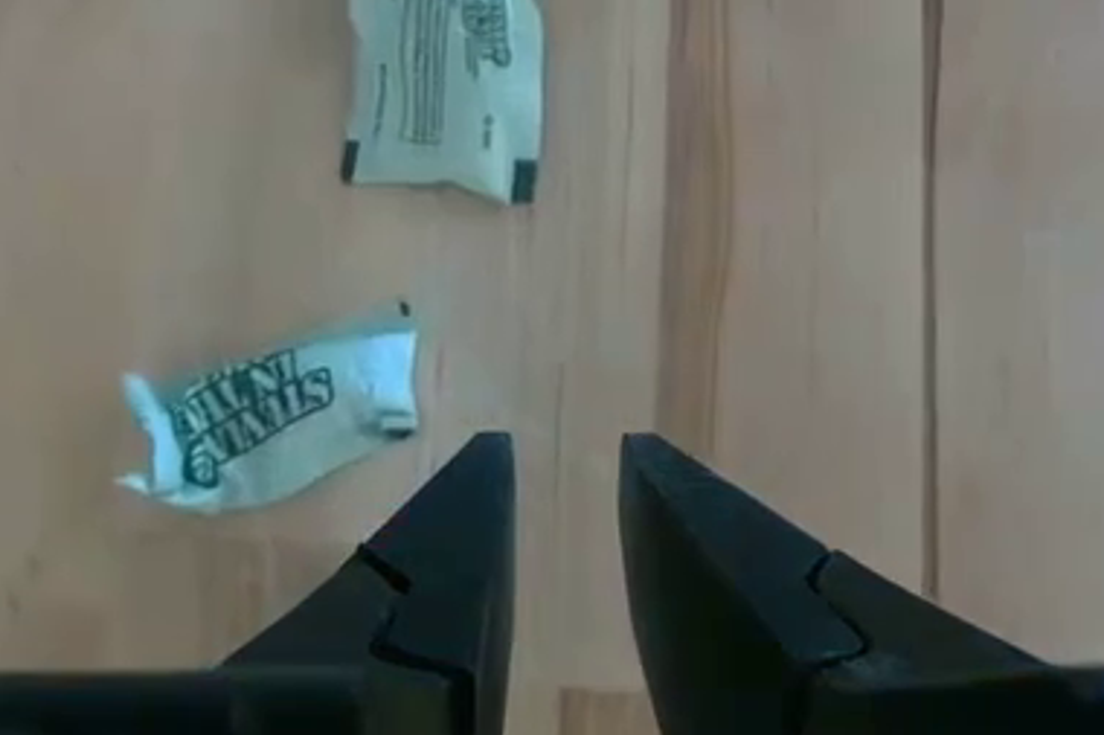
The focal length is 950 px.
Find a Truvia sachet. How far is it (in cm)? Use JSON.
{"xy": [440, 4], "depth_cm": 15.0}
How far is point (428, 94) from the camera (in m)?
0.152
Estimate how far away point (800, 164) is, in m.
0.158
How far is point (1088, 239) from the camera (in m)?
0.156
